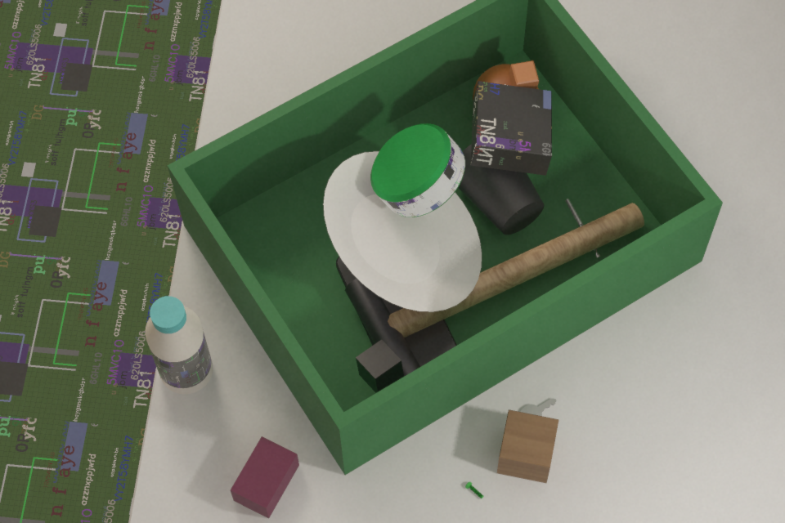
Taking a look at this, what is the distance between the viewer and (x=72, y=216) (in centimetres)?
259.1

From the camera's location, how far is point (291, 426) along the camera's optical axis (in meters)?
1.510

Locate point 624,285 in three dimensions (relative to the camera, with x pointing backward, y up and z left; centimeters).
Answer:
(-150.3, -2.2, -21.1)

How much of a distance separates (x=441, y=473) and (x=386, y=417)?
0.098 m

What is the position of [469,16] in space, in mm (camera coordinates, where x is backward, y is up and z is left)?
(-1564, 232, -73)

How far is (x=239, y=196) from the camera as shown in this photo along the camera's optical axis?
1.594 metres

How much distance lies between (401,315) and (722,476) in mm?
323

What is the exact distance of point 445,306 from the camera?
149.3cm

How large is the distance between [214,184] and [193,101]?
3.804 feet

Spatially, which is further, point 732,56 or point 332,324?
point 732,56

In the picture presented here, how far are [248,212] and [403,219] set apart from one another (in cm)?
16.4

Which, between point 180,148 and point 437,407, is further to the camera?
point 180,148

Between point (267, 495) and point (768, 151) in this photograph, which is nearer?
point (267, 495)

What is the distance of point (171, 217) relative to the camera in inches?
101.88

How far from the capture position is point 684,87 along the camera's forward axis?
1.664m

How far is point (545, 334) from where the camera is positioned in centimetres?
148.9

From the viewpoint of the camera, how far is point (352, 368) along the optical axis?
1531 millimetres
